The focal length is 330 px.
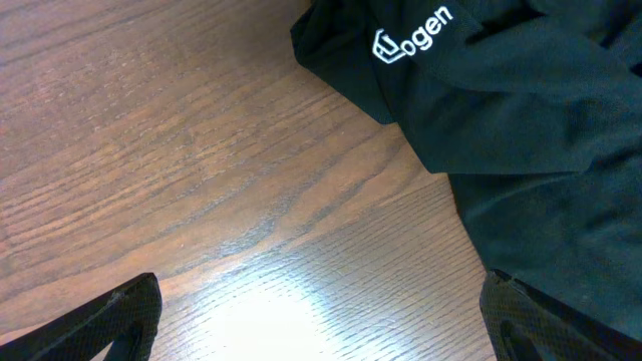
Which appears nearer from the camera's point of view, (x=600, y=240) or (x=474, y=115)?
(x=474, y=115)

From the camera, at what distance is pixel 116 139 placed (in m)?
0.23

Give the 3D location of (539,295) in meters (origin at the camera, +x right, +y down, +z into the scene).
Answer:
(0.050, 0.026, 0.073)

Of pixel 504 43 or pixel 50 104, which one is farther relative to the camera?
pixel 50 104

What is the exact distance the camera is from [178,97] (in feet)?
0.75

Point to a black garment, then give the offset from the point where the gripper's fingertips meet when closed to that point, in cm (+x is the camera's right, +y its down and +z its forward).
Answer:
(522,119), offset (13.2, -7.3, 11.3)

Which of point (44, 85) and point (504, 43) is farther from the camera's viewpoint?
point (44, 85)

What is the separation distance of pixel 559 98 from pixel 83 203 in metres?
0.33

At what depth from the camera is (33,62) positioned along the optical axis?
219 millimetres

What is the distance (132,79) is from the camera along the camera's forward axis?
0.23 m

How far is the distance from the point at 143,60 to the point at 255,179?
11.3 cm

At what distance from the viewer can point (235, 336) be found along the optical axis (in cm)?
23.9

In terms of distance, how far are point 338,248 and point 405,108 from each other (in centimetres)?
11.0

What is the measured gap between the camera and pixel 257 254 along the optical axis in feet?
0.78

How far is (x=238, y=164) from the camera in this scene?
0.766ft

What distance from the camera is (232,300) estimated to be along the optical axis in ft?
0.78

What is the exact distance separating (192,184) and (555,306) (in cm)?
21.6

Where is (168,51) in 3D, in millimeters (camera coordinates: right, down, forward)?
(-105, -89, 226)
